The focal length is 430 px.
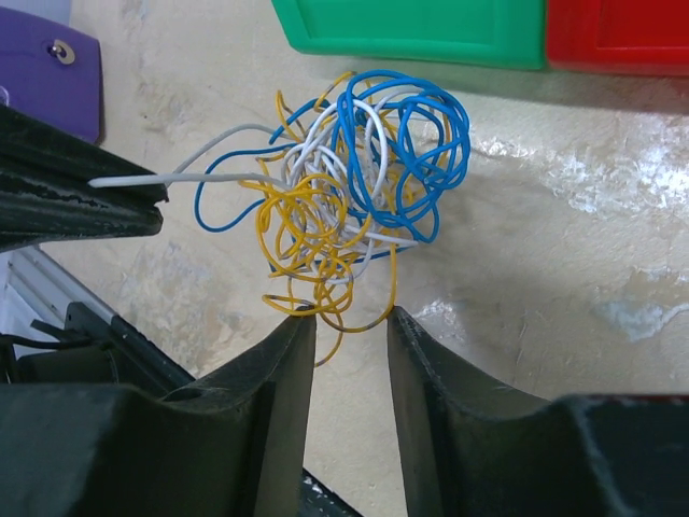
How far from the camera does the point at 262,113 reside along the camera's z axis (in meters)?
0.26

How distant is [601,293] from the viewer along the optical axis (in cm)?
15.4

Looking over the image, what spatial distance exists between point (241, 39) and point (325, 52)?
4.30 inches

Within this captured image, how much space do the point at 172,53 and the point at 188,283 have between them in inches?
6.96

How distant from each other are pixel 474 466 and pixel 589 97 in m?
0.15

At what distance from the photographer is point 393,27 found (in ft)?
0.54

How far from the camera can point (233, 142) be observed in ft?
0.91

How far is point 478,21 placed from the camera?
0.14 metres

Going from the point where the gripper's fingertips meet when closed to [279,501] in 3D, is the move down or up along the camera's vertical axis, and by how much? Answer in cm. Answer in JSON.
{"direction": "down", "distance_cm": 2.5}

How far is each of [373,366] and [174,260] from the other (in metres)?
0.18

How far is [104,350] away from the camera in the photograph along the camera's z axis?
33.7cm

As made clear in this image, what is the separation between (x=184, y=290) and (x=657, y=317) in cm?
28.0

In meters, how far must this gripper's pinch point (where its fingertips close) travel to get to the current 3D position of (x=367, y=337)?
0.07

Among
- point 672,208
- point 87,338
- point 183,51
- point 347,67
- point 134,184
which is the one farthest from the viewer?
point 87,338

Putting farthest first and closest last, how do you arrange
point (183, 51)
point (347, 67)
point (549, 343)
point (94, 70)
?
point (94, 70) → point (183, 51) → point (347, 67) → point (549, 343)

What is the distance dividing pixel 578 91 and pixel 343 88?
0.12m

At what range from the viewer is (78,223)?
3.94 inches

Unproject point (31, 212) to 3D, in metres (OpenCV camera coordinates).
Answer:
(-0.068, -0.011, 0.089)

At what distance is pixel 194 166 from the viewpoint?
0.30m

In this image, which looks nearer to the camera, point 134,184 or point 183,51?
point 134,184

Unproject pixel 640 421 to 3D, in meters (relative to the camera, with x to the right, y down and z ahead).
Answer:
(0.022, 0.012, 0.032)

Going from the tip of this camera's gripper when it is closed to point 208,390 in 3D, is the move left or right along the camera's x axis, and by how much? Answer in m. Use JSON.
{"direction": "left", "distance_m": 0.024}

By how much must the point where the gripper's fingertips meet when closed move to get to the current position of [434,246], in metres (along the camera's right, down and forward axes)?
(0.038, -0.026, 0.043)

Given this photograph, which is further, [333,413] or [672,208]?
[333,413]

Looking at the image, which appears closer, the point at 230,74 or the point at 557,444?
the point at 557,444

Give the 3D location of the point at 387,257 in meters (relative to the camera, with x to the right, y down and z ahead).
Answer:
(0.017, -0.003, 0.207)

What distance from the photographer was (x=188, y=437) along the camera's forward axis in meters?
0.04
